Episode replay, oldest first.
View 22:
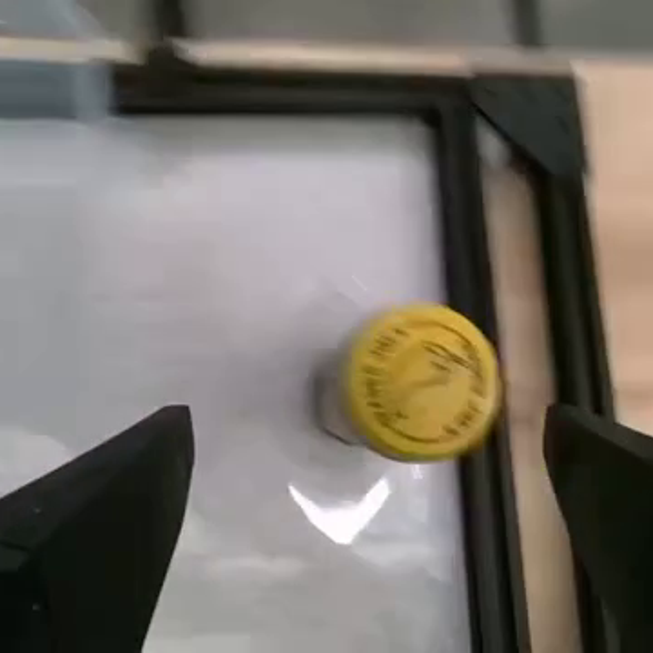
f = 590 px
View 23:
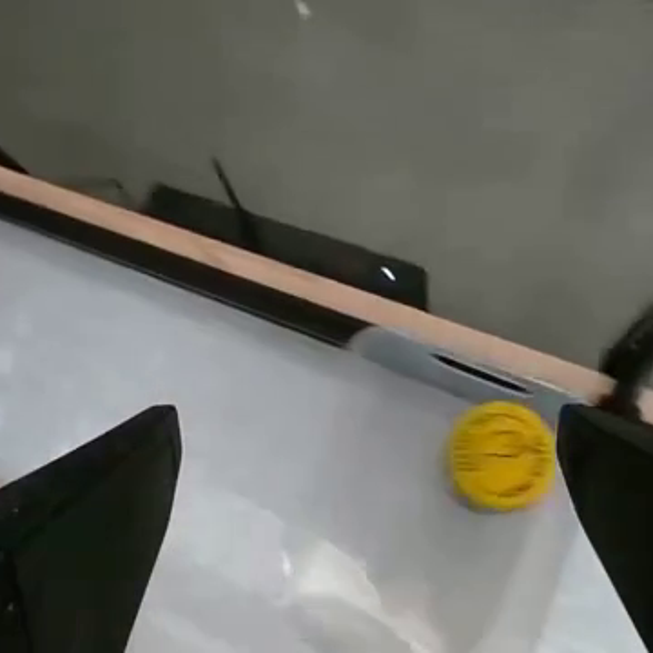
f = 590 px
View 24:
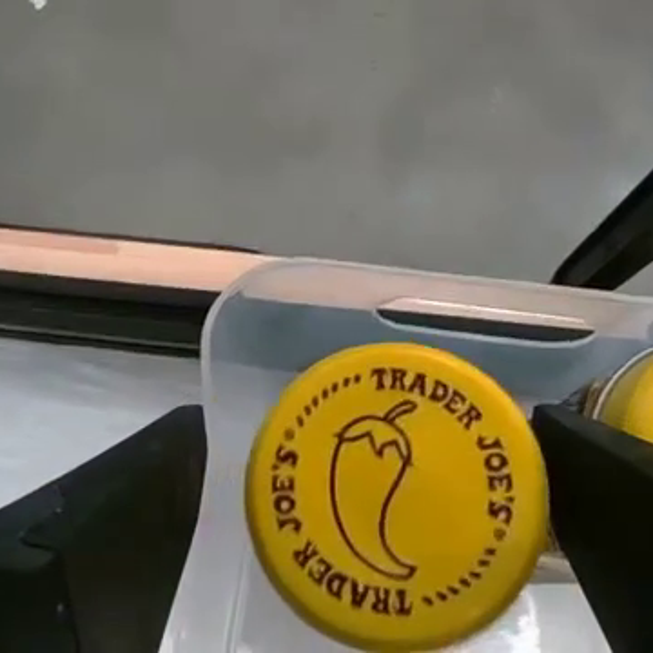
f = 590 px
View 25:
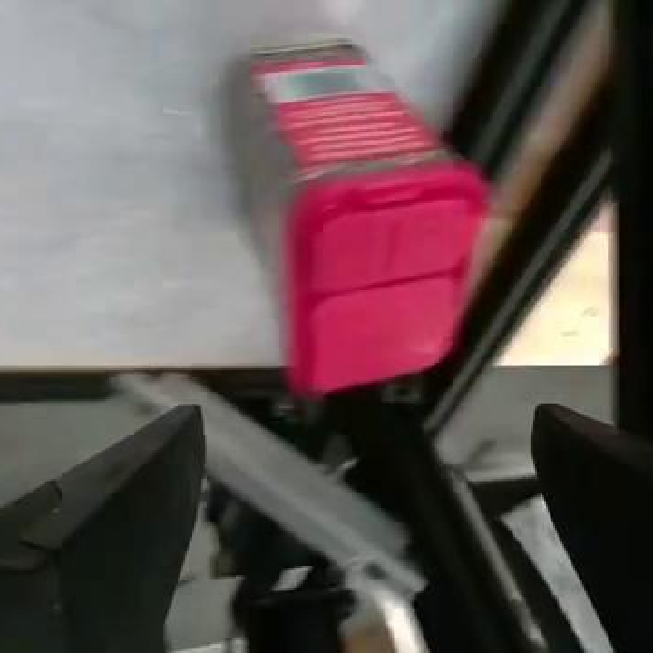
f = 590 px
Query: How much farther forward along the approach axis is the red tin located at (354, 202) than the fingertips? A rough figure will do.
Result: about 0.04 metres
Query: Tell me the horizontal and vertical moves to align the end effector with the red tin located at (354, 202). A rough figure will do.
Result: 0.00 metres left and 0.04 metres up
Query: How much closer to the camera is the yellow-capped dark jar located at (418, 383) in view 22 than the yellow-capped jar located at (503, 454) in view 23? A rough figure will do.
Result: 0.09 metres
